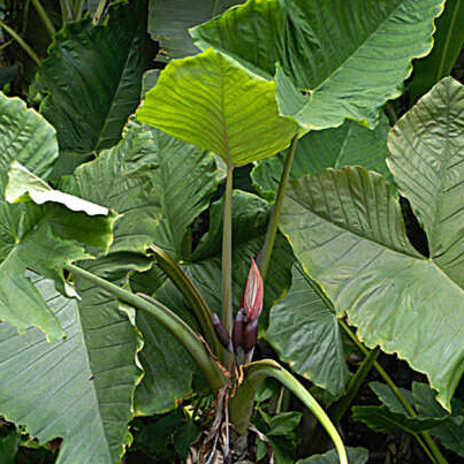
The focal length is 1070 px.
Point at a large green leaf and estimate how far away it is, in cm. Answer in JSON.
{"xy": [334, 36], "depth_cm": 228.8}
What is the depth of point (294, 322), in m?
2.609
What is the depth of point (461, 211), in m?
2.323
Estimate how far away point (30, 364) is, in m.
2.208
